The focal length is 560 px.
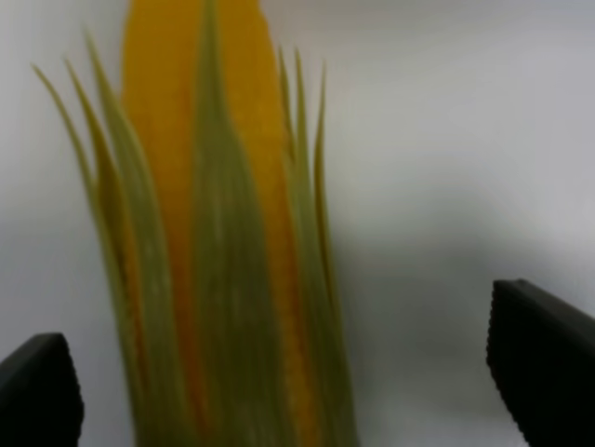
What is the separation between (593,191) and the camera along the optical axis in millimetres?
151

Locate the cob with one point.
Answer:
(215, 234)
